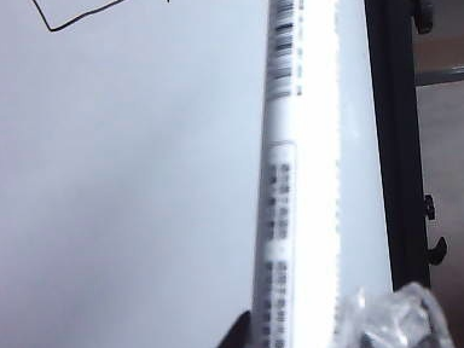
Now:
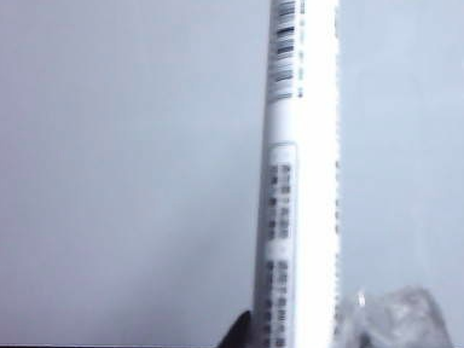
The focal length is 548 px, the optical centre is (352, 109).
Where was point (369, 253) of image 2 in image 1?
hidden
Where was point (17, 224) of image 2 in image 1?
out of view
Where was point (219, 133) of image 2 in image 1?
[135, 257]
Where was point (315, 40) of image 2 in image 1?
moved
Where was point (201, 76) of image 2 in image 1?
[116, 216]
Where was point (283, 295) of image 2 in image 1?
moved
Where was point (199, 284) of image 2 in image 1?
out of view
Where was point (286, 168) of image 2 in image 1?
moved
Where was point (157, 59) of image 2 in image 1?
[75, 206]
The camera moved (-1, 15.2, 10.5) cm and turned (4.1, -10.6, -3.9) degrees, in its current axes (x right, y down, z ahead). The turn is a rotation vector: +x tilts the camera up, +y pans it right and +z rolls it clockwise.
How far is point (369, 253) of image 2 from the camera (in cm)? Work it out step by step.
In image 1: hidden, so can't triangulate
Depth ≈ 46.2 cm
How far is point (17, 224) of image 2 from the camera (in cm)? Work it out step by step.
In image 1: out of view, so can't triangulate
Depth ≈ 50.2 cm
